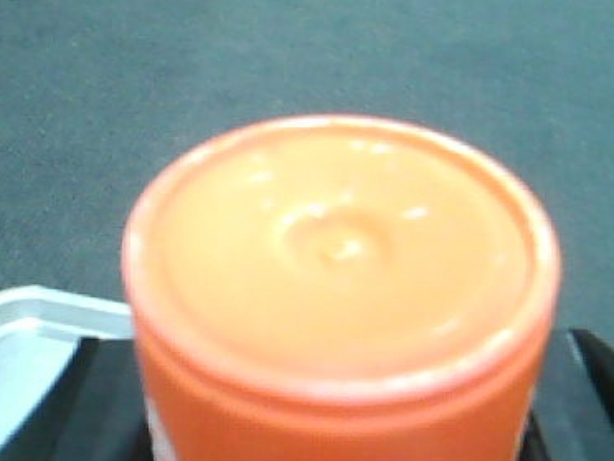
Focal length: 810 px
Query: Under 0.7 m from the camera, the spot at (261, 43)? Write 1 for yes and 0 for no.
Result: 1
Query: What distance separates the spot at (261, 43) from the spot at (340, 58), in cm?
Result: About 3.8 cm.
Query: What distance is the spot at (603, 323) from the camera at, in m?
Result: About 0.265 m from the camera.
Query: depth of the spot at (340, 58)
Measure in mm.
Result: The camera is 374 mm from the spot at (340, 58).
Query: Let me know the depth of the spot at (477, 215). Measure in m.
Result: Its depth is about 0.084 m.
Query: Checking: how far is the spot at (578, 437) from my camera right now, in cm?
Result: 8.9 cm.
